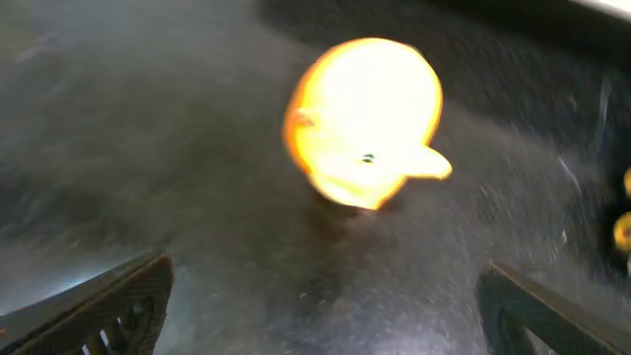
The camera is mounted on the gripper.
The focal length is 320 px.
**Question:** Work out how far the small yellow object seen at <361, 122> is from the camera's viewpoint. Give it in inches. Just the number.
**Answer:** 5.6

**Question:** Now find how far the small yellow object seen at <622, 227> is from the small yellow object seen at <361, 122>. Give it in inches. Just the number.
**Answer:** 9.2

